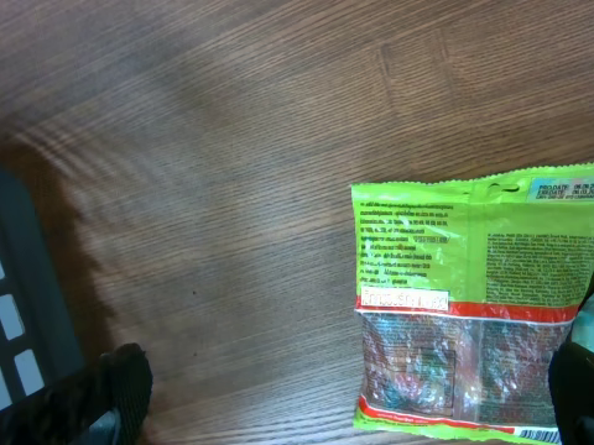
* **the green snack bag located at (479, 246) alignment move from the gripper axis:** 69 millimeters right; 35 millimeters down
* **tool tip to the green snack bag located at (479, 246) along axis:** 120 millimeters
